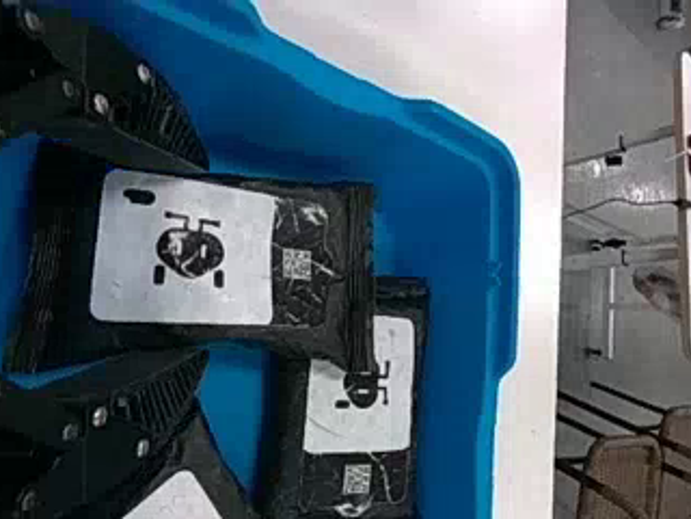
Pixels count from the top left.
Q1. Which one's nearer, the black pouch at pixel [184, 249] or the point at [435, 191]? Tell me briefly.
A1. That would be the black pouch at pixel [184, 249].

Q2. Let me know the depth of the point at [147, 182]. A rough figure will do. Tell me briefly.
A2. Roughly 178 mm.

Q3. Let me know the depth of the point at [160, 24]. A rough figure will do. Tell me briefly.
A3. Somewhere near 154 mm.

